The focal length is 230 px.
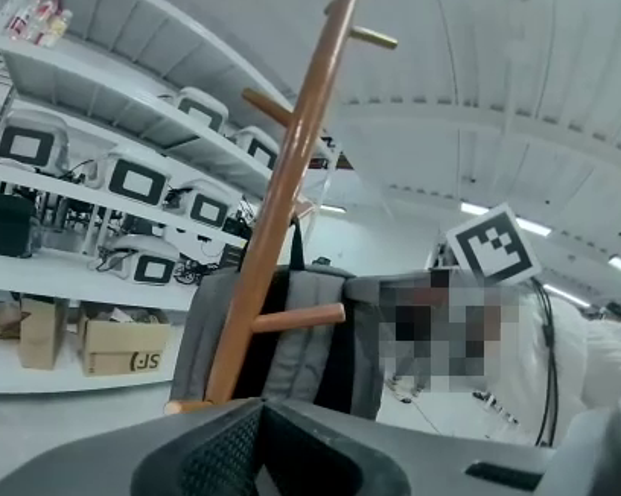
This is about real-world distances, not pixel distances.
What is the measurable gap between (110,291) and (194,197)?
63.6cm

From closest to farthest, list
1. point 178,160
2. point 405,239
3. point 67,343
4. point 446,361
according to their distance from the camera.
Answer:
point 446,361 < point 67,343 < point 178,160 < point 405,239

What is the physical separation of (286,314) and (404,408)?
265.2 centimetres

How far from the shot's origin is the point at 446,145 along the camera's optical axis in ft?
8.46

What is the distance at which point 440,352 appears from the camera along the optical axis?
0.670ft

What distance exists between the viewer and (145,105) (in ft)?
2.23

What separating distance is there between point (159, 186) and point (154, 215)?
164 mm

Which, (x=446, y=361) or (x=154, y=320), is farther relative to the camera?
(x=154, y=320)

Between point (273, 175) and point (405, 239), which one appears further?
point (405, 239)

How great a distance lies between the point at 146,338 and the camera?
858mm

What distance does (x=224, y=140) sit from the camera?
1001 mm

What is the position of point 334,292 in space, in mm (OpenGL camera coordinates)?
(28, -51, -267)

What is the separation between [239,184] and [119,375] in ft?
4.91

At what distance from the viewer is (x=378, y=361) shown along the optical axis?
243 mm

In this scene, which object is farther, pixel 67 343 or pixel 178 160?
pixel 178 160

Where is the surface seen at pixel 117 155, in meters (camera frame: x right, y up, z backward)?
(-0.733, 0.410, -0.704)

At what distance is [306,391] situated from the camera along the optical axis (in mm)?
215

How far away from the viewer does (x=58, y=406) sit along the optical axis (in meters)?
0.48

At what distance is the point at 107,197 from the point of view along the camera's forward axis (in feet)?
2.11

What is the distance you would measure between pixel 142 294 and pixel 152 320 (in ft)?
0.60

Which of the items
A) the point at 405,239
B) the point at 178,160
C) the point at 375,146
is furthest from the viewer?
the point at 405,239

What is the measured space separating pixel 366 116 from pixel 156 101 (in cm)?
222.7

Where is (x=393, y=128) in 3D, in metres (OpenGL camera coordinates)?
(1.018, 1.429, -2.706)
